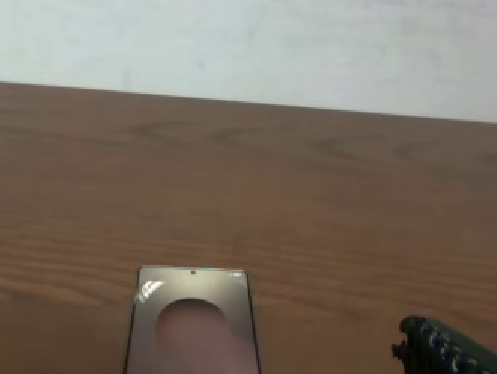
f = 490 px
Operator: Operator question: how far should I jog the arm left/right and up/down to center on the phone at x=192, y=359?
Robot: 0.000 metres right and 0.152 metres down
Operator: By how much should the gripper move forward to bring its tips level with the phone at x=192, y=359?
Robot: 0.136 metres
